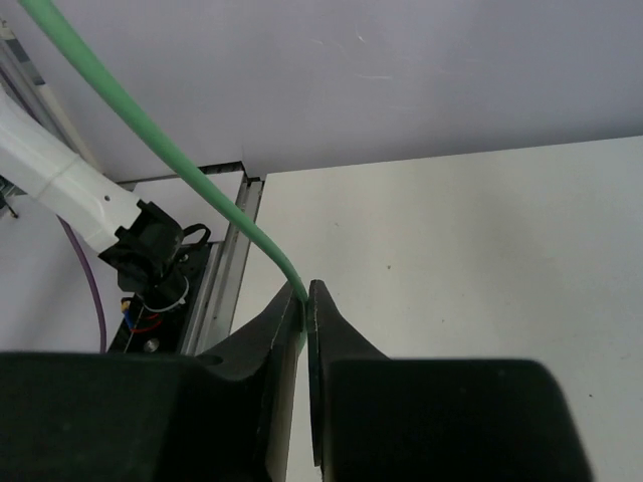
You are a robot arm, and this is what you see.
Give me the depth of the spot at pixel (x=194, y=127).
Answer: About 71.2 centimeters.
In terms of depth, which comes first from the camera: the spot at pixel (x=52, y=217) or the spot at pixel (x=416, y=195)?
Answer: The spot at pixel (x=416, y=195).
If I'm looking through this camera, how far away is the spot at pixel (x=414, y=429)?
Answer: About 3.1 centimeters.
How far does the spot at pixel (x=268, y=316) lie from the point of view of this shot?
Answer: About 10.5 centimeters.
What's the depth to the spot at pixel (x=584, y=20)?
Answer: About 56.2 centimeters.
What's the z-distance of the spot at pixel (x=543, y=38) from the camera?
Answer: About 58.2 centimeters.
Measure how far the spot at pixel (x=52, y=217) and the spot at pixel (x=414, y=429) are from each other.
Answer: About 89.0 centimeters.
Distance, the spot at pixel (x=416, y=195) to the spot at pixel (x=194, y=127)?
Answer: About 41.4 centimeters.
